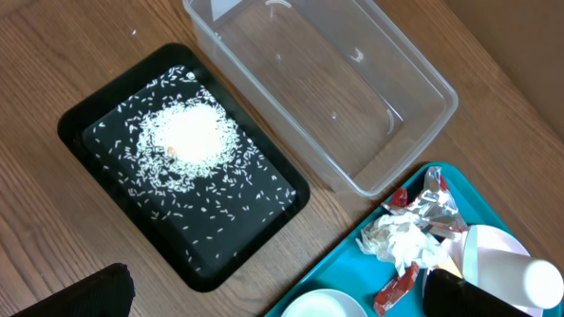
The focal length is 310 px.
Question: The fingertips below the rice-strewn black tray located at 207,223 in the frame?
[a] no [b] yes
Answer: b

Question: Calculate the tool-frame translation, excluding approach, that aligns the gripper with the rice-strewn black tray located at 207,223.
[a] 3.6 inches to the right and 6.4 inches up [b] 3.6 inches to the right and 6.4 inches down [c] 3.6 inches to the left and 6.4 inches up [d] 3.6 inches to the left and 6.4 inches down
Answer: d

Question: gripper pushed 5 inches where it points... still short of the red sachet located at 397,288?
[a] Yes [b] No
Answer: a

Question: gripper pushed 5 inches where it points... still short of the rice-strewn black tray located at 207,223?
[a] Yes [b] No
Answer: a

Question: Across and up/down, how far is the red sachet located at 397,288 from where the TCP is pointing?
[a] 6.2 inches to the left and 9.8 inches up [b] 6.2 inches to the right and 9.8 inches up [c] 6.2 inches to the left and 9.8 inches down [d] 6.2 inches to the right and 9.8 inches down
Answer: d

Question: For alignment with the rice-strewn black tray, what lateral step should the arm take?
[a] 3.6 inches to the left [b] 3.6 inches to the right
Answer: a

